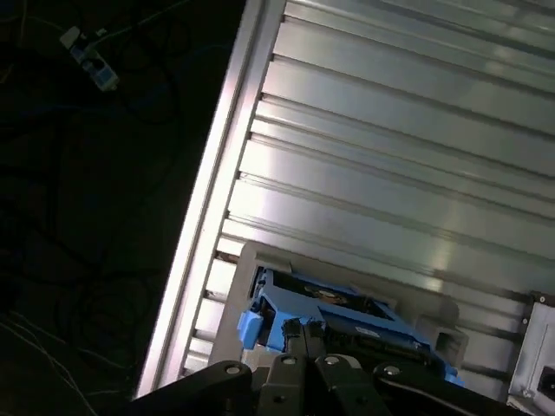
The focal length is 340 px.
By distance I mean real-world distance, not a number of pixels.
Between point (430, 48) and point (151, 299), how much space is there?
109.3cm

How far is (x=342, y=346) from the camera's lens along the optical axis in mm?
181

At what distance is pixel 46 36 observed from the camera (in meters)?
1.108

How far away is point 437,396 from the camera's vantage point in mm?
93

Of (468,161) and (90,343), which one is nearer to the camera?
(468,161)

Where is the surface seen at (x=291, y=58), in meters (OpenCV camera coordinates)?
(0.014, -0.149, 0.331)

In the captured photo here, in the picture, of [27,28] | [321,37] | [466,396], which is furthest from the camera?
[27,28]

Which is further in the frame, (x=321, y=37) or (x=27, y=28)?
(x=27, y=28)

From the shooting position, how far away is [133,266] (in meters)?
1.140

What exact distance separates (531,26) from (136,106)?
42.84 inches

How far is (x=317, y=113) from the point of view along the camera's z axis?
13.04 inches

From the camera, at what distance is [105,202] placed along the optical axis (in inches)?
44.58

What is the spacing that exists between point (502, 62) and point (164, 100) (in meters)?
1.028

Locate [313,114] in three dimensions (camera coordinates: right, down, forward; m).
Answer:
(0.035, -0.094, 0.331)

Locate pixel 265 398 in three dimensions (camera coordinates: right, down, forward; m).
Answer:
(-0.003, 0.047, 0.087)

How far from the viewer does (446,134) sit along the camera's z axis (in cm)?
33.2

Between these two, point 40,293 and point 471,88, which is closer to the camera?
point 471,88

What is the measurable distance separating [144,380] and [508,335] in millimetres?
359

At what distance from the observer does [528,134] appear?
0.333m

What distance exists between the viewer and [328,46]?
13.02 inches

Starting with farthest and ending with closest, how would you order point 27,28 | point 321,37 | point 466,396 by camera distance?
1. point 27,28
2. point 321,37
3. point 466,396

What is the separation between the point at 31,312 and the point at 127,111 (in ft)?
2.452

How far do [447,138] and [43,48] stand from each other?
50.99 inches
